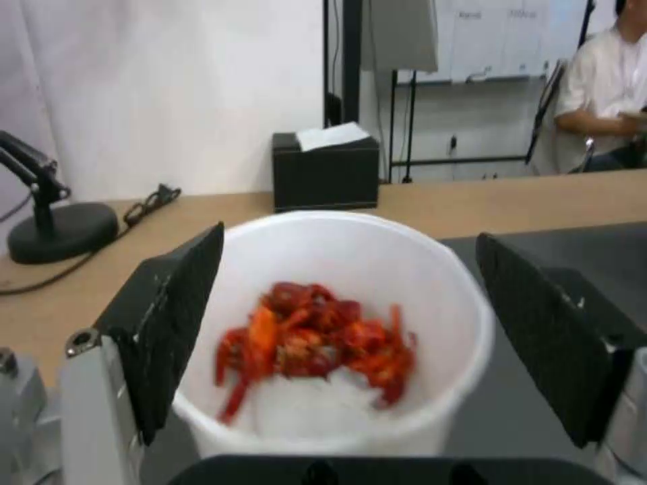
- Straight-line distance, pixel [515, 331] to pixel [576, 37]?
a. 1780 mm b. 3723 mm c. 851 mm d. 407 mm
- b
- From where the camera stands, is pixel [576, 37] or pixel [278, 120] closer?
a. pixel [278, 120] b. pixel [576, 37]
- a
- Find the depth of pixel [240, 312].
a. 316 mm b. 220 mm
- a
- Estimate how far from the lens pixel [630, 285] is.
a. 211 mm b. 407 mm
- b
